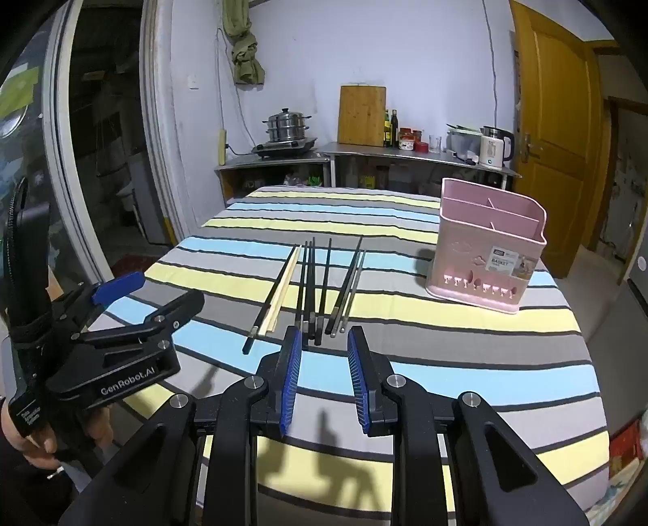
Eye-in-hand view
3D distance between the point at [120, 206] and the point at [155, 110]: 2159 mm
camera depth of the point at [199, 104]: 1091 mm
camera depth of the point at [120, 206]: 2313 mm
distance camera to the point at [150, 148]: 1070 mm
depth at the point at [466, 141]: 1193 mm
estimated 3D distance, the point at [173, 160] to the point at [199, 104]: 386 mm
the point at [155, 110] camera depth: 910 mm
